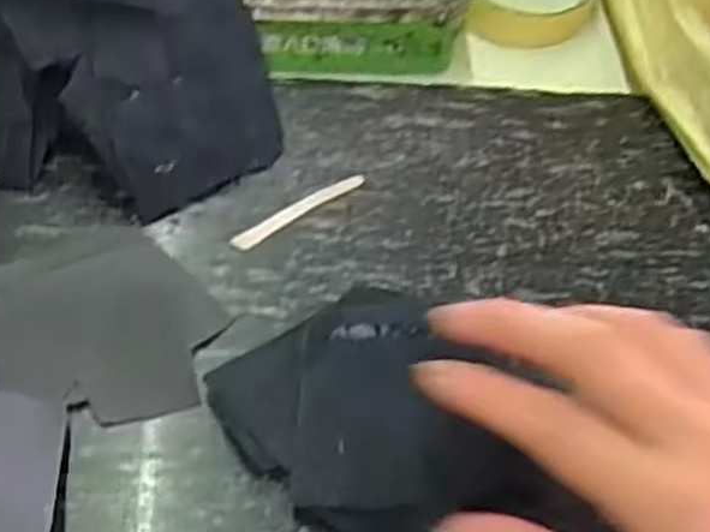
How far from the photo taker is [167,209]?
14.49 inches

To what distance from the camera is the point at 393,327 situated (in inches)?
12.92

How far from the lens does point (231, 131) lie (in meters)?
0.38

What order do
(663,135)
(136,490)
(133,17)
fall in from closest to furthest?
(136,490) < (133,17) < (663,135)

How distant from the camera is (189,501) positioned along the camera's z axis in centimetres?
30.4

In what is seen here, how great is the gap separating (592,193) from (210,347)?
0.616 feet

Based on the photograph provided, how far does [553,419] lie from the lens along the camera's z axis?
0.25 meters

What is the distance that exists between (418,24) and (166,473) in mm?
246

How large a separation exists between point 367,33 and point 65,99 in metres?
0.16

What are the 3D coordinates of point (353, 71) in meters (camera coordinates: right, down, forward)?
(-0.002, -0.096, 0.446)

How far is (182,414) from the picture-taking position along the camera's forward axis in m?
0.32

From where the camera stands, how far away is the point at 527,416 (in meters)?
0.25

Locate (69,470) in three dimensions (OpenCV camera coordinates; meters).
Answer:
(-0.103, 0.073, 0.303)

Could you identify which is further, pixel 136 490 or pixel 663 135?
pixel 663 135

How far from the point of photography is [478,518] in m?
0.27

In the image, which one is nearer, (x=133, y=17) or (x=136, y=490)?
(x=136, y=490)

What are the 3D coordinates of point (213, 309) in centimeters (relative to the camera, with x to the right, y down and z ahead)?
(-5.8, 1.8, 34.8)

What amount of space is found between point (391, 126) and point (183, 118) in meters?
0.10

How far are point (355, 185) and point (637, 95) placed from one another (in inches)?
6.17

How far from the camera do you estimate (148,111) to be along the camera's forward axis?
36.1 cm

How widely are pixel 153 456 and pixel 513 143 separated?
0.22 meters

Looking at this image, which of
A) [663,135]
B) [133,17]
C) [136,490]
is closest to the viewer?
[136,490]
